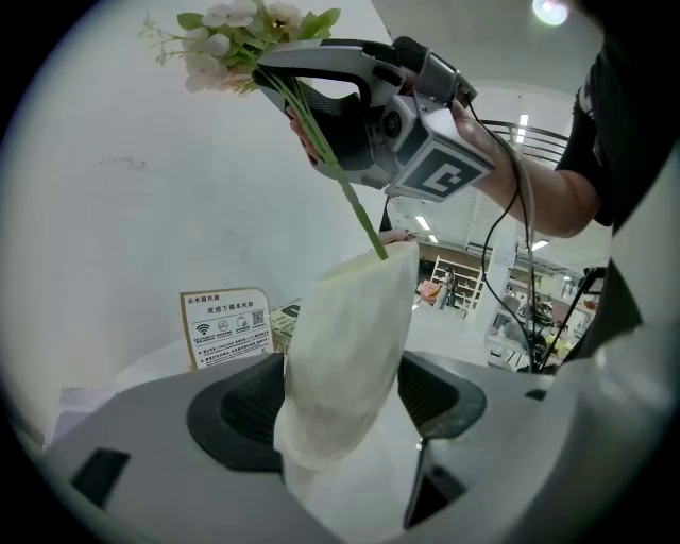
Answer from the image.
Query: What's the depth of the vase at x=351, y=351 in this frame in m?
Result: Around 0.076m.
Query: What's the depth of the small printed sign card at x=225, y=324 in this frame in m?
Result: Around 0.170m.
Query: What's the depth of the point at x=482, y=313 in this frame in m?
Result: Around 1.623m.
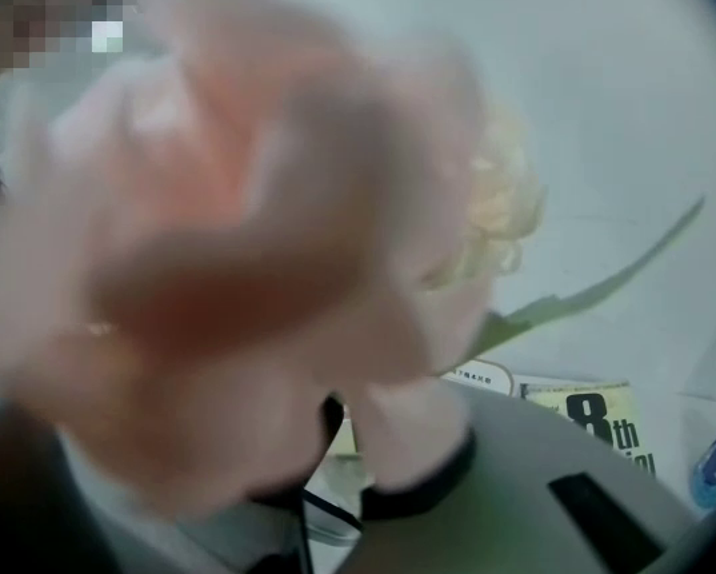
Query: What's the depth of the point at x=506, y=362 in this frame in m?
Result: Around 0.305m.
Query: What's the depth of the point at x=514, y=282 in this frame in m?
Result: Around 0.270m.
Query: What's the depth of the point at x=520, y=247 in this frame in m?
Result: Around 0.246m.
